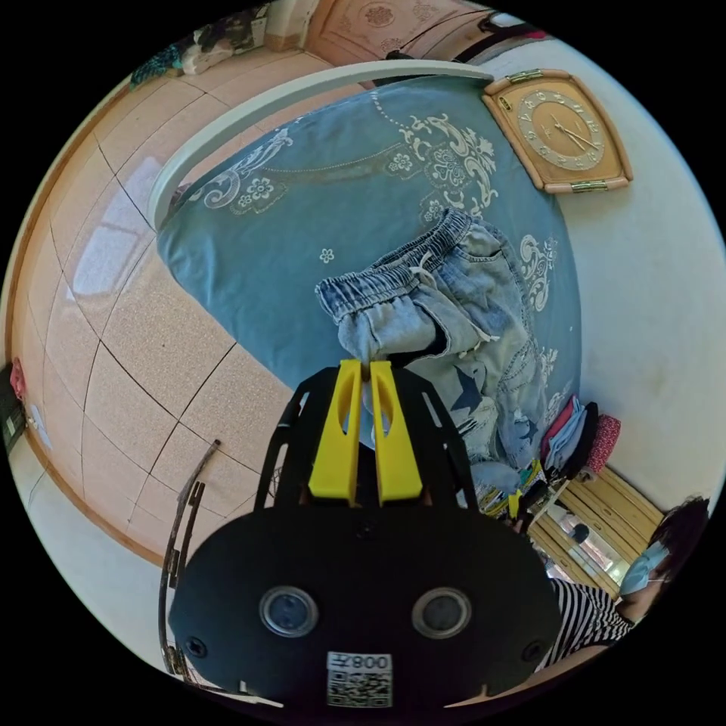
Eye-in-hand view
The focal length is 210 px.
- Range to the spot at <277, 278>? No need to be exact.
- around 296 mm
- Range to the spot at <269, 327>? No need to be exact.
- around 320 mm
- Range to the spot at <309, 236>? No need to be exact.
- around 289 mm
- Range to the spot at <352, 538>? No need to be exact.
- around 46 mm
